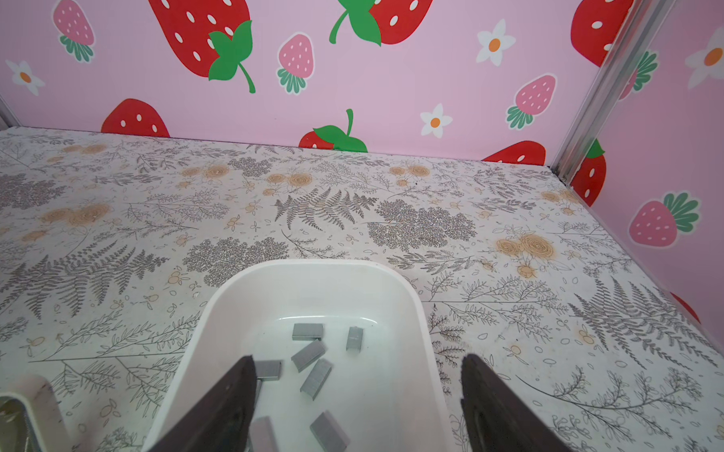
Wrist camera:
- Is it the white tray @ column 312, row 267 or the spot at pixel column 274, row 227 that's closer to the camera? Tell me briefly.
- The white tray @ column 312, row 267 is closest.
- How far off is the spot at pixel column 308, row 245 from whoever took this picture? Tell me briefly.
- That's 345 mm.
- Give the depth of the spot at pixel column 66, row 196 relative to the camera. Tell me briefly.
- Looks like 392 mm.
- I'm trying to figure out if the spot at pixel column 665, row 310 or the spot at pixel column 78, row 102 is closer to the camera. Which? Tell me briefly.
- the spot at pixel column 665, row 310
- From the spot at pixel column 274, row 227, how far is the spot at pixel column 308, row 245? Tell me briefly.
- 59 mm or so.
